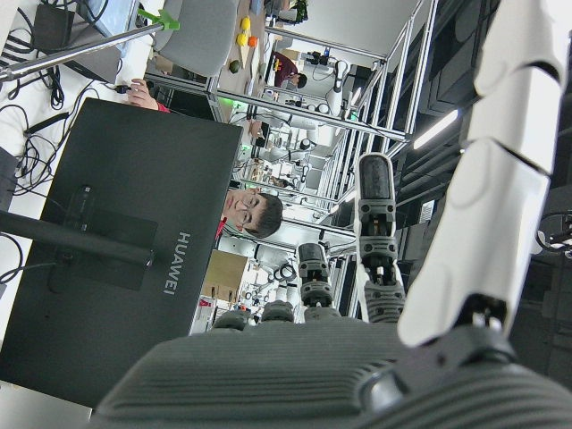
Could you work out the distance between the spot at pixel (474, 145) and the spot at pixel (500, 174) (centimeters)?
About 2.9 centimeters

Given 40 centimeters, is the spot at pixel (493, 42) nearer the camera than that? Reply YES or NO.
YES

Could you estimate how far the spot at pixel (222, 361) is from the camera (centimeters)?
About 13.7 centimeters

